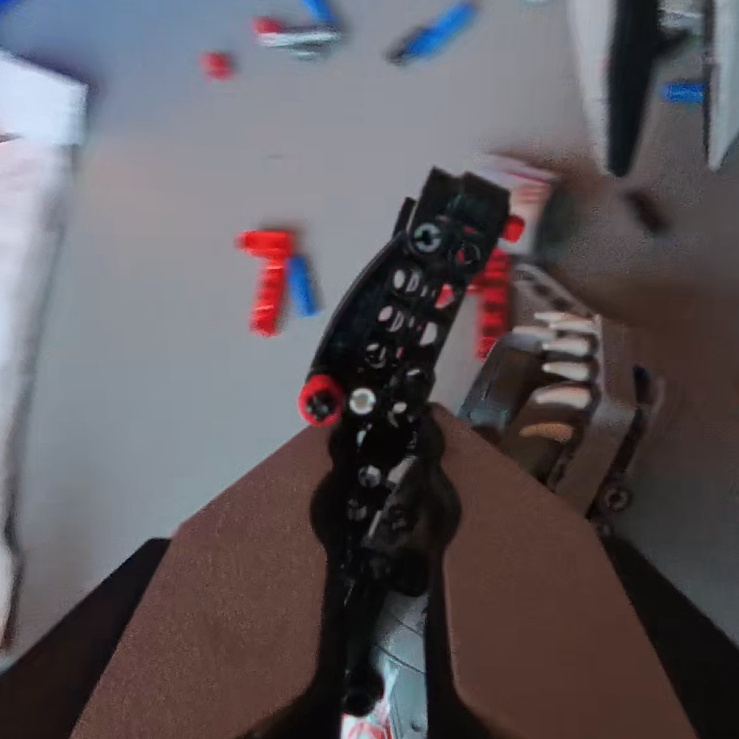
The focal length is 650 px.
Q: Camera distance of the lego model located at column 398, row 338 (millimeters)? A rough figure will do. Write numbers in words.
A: One hundred thirty millimetres
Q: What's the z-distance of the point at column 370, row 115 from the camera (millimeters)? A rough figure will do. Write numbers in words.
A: Two hundred sixty-eight millimetres
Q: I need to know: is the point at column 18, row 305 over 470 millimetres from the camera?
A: No
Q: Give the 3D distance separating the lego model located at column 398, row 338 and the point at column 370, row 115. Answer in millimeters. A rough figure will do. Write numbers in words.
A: One hundred sixty-three millimetres
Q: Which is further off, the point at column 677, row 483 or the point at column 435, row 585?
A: The point at column 677, row 483
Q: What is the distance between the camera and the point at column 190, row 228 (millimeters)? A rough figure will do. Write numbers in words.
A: Two hundred ninety-nine millimetres
